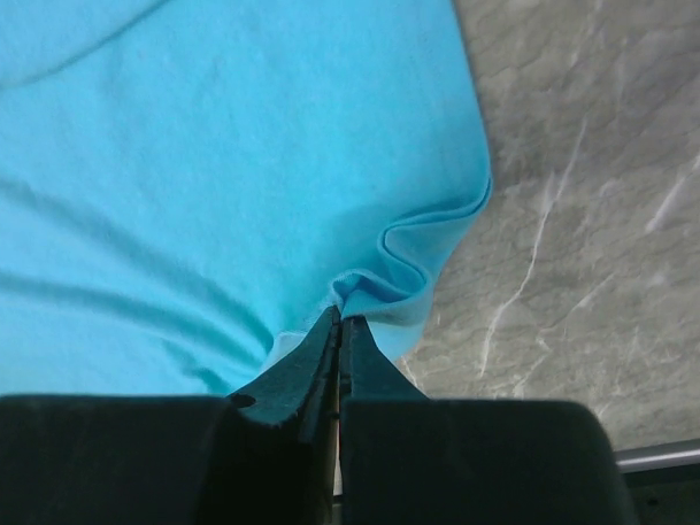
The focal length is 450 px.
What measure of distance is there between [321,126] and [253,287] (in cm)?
8.5

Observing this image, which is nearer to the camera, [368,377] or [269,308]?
[368,377]

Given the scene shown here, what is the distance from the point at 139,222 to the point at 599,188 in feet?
0.652

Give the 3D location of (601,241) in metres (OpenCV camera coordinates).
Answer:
(0.108, -0.009, 0.190)

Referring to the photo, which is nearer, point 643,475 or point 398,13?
point 398,13

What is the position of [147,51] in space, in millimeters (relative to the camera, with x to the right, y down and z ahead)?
(-76, -79, 170)

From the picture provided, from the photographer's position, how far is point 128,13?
0.164 meters

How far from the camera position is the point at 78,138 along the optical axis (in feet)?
0.622

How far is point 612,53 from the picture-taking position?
0.155m

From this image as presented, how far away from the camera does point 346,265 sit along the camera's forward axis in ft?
0.680

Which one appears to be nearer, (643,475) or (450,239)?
(450,239)

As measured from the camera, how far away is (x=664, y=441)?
245 millimetres

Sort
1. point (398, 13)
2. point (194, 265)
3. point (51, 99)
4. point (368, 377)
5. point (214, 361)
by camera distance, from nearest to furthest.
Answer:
point (368, 377) → point (398, 13) → point (51, 99) → point (194, 265) → point (214, 361)

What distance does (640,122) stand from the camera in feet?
0.541

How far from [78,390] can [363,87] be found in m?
0.239

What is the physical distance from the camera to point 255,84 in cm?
17.2

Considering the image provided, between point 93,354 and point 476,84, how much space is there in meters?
0.238

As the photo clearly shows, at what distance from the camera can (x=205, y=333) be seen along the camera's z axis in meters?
0.236

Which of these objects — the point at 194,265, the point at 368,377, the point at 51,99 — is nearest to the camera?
the point at 368,377

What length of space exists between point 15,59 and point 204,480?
0.209 m

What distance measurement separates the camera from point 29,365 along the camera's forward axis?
10.30 inches

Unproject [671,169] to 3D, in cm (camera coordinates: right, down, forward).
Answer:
(12.6, -3.6, 17.2)

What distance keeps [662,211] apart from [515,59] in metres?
0.089
